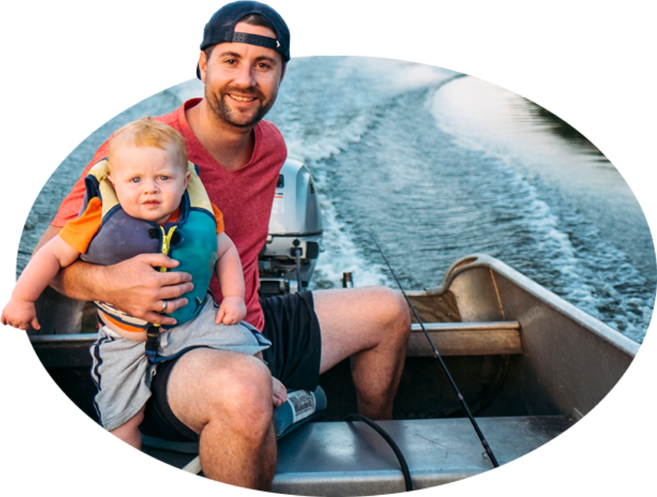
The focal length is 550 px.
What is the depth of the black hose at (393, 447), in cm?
129.1
